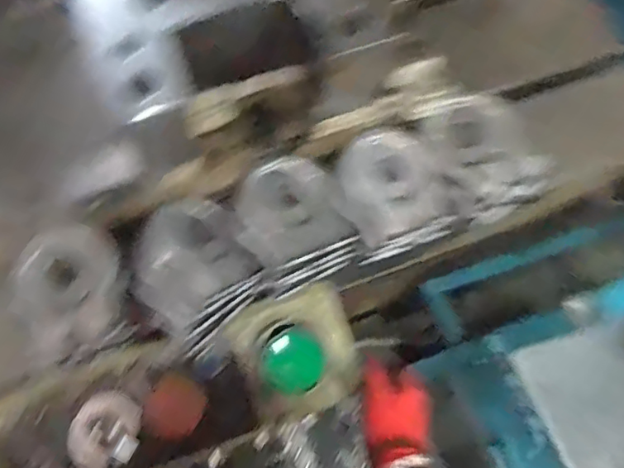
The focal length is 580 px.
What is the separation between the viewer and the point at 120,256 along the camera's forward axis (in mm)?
570

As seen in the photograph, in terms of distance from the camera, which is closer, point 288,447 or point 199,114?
point 199,114

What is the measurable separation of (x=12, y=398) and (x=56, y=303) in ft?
0.404

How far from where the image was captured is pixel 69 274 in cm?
54.5

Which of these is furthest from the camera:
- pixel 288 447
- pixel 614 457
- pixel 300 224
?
pixel 288 447

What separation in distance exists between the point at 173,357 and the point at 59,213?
19.3cm

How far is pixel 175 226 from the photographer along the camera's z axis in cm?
58.4

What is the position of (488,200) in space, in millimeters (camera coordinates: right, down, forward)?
(184, -36, 627)

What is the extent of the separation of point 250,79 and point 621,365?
826 millimetres

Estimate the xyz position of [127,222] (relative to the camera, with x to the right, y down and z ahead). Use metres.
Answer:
(-0.187, -0.011, 0.565)

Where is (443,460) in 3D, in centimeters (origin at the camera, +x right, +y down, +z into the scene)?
(30.6, 53.8, 141.9)

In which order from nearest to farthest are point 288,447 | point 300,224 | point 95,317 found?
1. point 95,317
2. point 300,224
3. point 288,447

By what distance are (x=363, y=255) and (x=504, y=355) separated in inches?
14.46

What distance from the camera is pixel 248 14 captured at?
0.499 m

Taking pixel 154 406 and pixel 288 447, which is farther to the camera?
pixel 288 447

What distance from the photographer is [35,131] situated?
509mm

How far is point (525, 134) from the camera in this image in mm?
794

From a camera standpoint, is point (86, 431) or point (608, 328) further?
point (608, 328)

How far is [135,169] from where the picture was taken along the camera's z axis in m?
0.527

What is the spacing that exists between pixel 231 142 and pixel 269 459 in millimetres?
839

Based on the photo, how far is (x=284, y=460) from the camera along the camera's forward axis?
1.234 metres

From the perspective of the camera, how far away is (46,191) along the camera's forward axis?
1.735 ft

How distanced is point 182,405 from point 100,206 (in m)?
0.228
